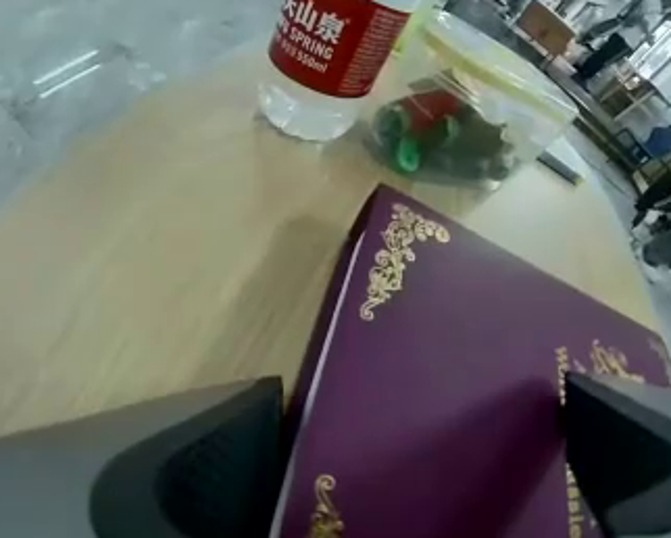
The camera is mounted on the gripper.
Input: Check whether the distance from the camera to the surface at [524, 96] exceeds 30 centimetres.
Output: Nope
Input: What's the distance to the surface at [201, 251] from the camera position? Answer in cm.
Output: 13.0 centimetres
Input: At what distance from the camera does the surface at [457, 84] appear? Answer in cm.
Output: 14.5 centimetres
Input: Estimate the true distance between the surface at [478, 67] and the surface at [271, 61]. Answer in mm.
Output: 108 millimetres
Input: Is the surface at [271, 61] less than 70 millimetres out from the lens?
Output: Nope
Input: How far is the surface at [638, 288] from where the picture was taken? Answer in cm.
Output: 25.4 centimetres
